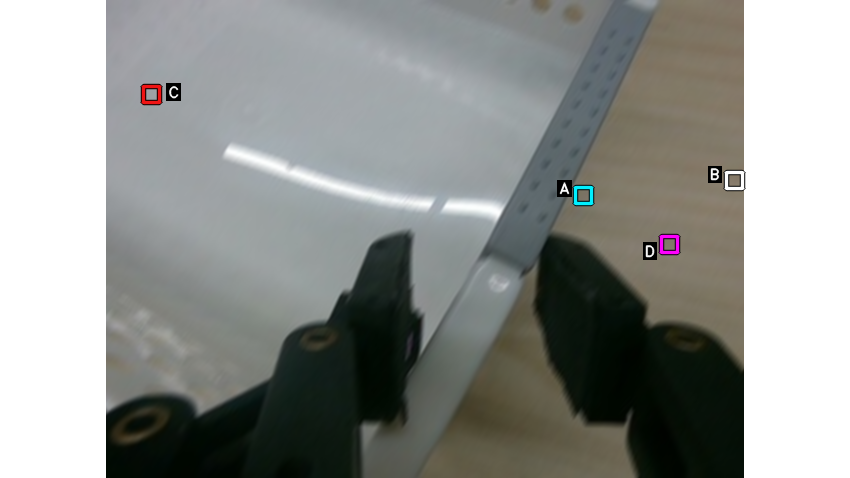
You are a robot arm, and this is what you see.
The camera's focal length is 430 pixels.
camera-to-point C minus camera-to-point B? 1.4 inches.
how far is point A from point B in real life 2.5 inches.
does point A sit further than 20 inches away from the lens Nope.
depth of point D 6.7 inches.
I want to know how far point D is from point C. 9.7 inches.
